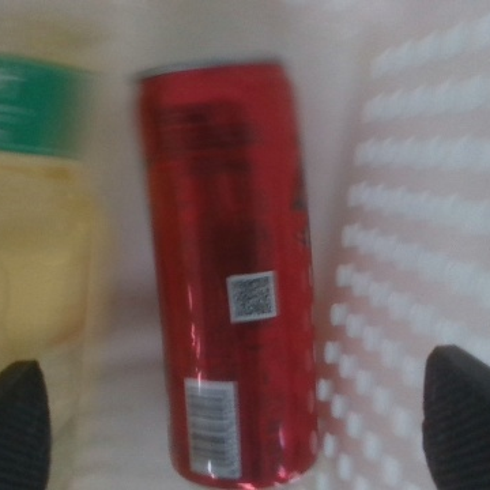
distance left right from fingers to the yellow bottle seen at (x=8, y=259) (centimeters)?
6.5 centimeters left, approximately.
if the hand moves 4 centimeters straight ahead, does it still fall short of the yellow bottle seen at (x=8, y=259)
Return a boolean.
True
